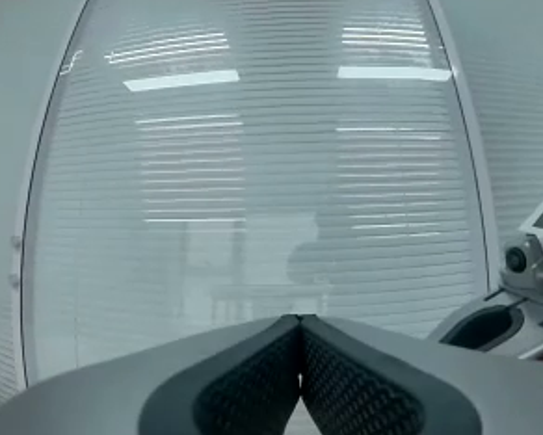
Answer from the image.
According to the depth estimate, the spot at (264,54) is 23.7 in from the camera.
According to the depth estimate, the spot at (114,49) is 25.8 in from the camera.
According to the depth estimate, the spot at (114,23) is 26.5 in from the camera.
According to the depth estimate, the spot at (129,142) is 24.1 in from the camera.
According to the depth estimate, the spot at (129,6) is 26.6 in from the camera.
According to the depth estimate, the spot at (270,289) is 21.2 in from the camera.
